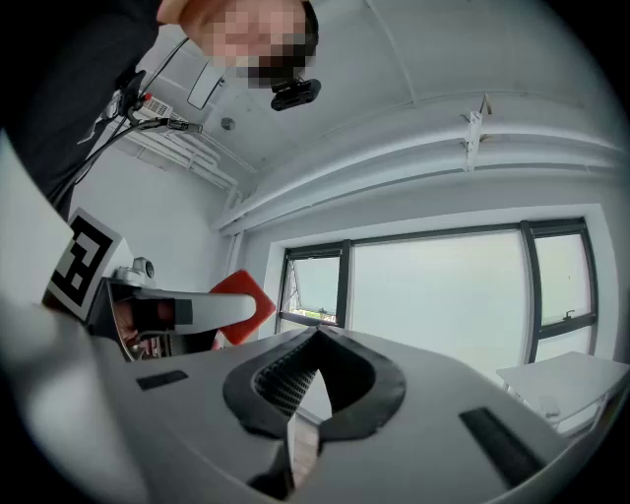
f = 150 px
1. I need to know: is the meat near (263, 304) nearer the camera than the surface at (252, 266) is? Write 1 for yes and 0 for no.
1
2. So how far away from us is the surface at (207, 181) in this picture?
1.99 m.
3. What's the z-distance of the surface at (194, 265) from the camera?
1.84 m.
4. Tell me by how much the surface at (197, 150) is farther from the camera than the surface at (397, 250).
0.31 m.
